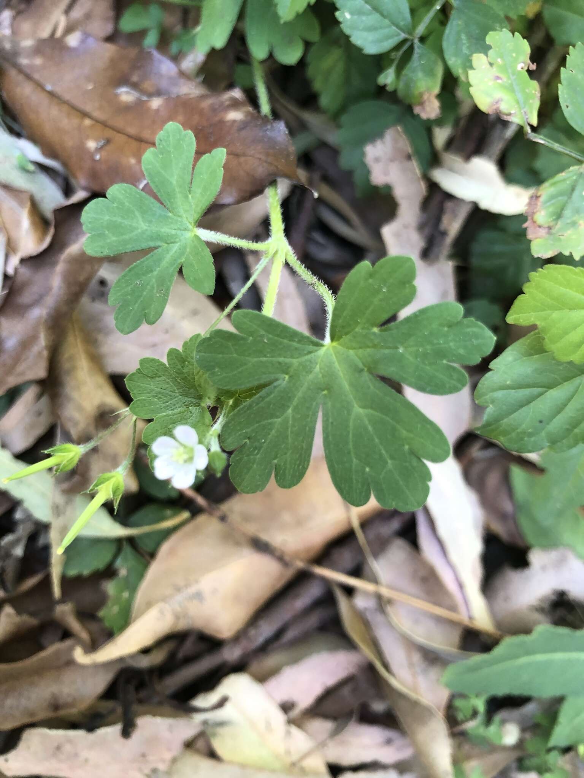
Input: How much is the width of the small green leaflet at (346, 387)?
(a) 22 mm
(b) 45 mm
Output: b
